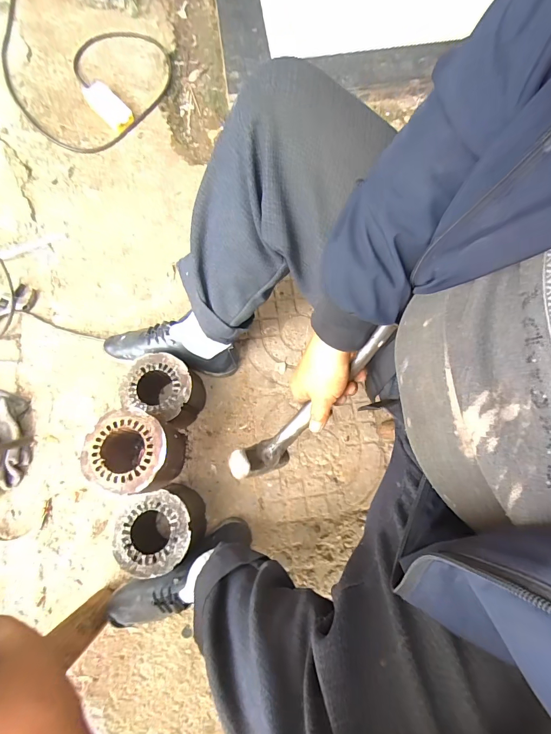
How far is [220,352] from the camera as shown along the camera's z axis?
681 millimetres

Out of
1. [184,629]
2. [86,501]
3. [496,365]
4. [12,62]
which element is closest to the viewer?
[496,365]

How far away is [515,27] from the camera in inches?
8.39

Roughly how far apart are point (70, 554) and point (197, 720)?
360 mm

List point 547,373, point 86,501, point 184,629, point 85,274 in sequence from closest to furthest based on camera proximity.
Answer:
point 547,373 < point 184,629 < point 86,501 < point 85,274

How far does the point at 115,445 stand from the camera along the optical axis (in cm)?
62.8

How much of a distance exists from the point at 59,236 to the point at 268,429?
698 millimetres

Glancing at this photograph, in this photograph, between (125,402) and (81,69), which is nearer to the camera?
(125,402)

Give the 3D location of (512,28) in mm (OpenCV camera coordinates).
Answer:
(147, -210, 216)

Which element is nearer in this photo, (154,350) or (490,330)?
(490,330)

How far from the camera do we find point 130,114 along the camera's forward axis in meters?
0.898

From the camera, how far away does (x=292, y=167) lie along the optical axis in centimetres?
36.5

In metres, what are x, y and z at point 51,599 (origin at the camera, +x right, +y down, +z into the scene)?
(-0.414, 0.430, 0.644)

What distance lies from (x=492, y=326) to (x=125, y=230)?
869 mm

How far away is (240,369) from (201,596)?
0.410 m

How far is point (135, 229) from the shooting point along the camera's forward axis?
86.2cm

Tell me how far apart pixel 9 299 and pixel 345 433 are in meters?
0.812

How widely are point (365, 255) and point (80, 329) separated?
0.706m

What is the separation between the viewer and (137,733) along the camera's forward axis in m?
0.586

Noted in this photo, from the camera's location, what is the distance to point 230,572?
486 millimetres

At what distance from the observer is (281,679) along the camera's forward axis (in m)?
0.302

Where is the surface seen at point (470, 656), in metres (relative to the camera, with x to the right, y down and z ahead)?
(0.137, 0.204, 0.246)

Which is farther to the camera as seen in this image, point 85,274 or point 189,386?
point 85,274
